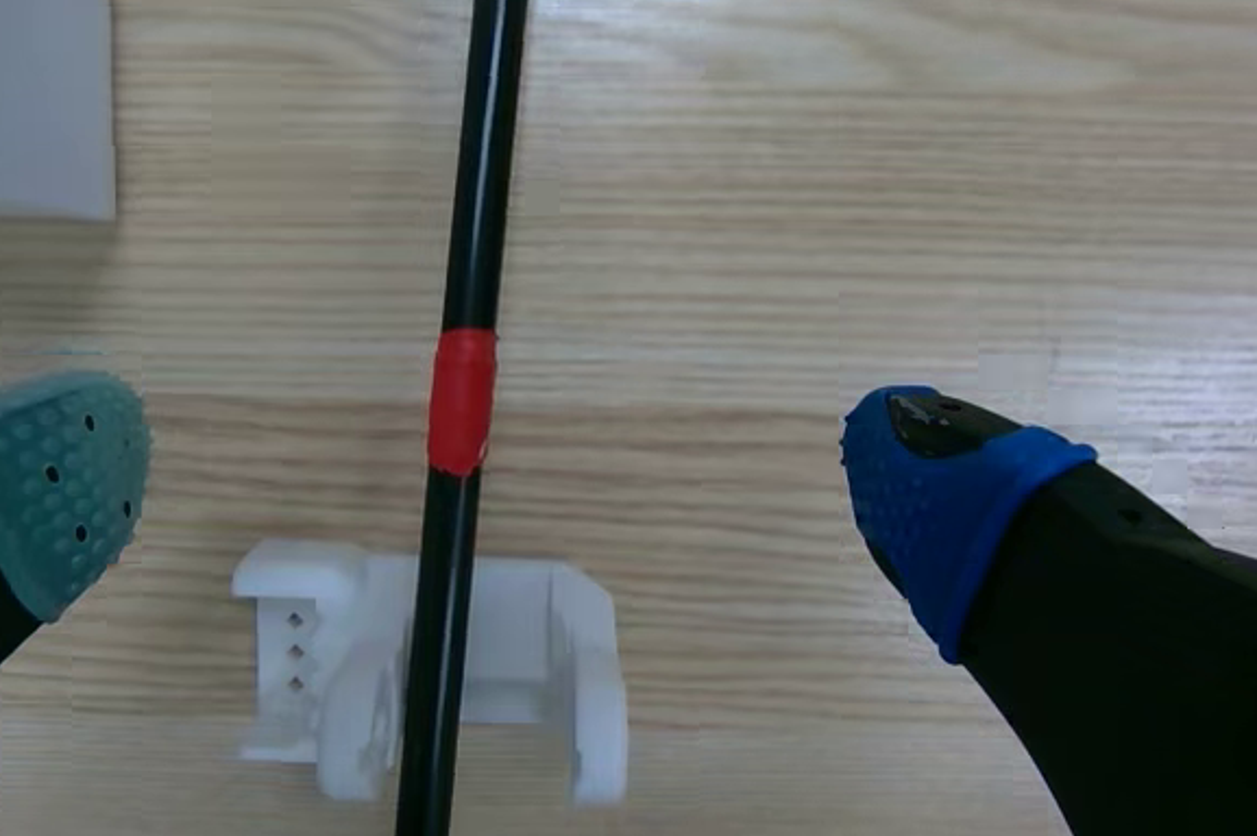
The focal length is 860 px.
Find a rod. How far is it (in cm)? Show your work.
Pixel: (476, 194)
Opposite edges: (434, 386), (490, 392)
Size in pixels = √((490 − 434)² + (392 − 386)²) = 56 px
Actual size ≈ 1.2 cm
Depth = focal length × actual size ÷ size in pixels = 860 × 1.2 ÷ 56 = 18.4 cm
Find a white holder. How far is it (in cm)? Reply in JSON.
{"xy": [513, 647], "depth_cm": 20.3}
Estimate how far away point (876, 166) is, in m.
0.209
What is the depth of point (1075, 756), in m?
0.076
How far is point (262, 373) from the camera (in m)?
0.210
